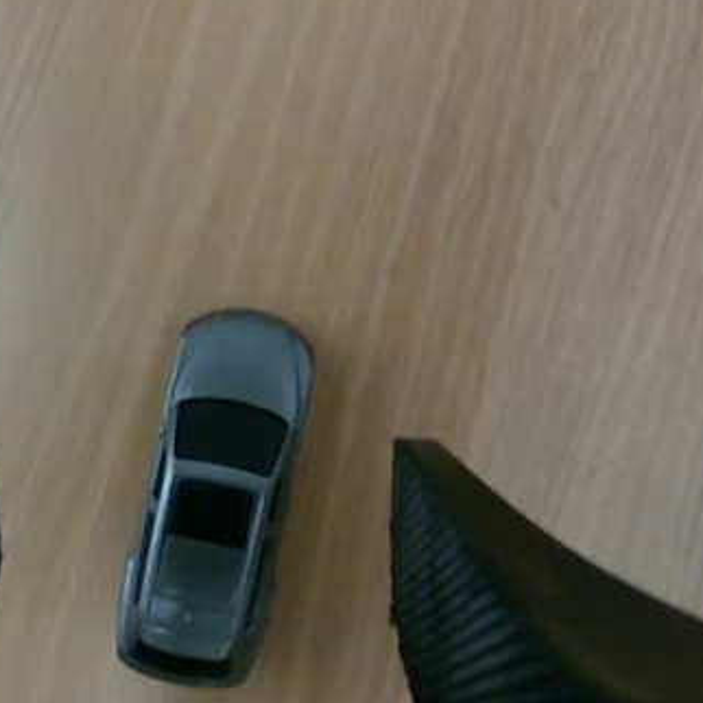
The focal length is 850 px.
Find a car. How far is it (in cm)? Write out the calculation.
Position in the image: (201, 566)
Edge pixels: (179, 681), (251, 310)
Size in pixels = sqrt((251 - 179)^2 + (681 - 310)^2) = 378 px
Real size ≈ 6.6 cm
Distance = focal length * real size / size in pixels = 850 * 6.6 / 378 = 14.8 cm
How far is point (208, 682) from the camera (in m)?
0.15
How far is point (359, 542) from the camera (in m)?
0.16
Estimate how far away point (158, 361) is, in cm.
17.1
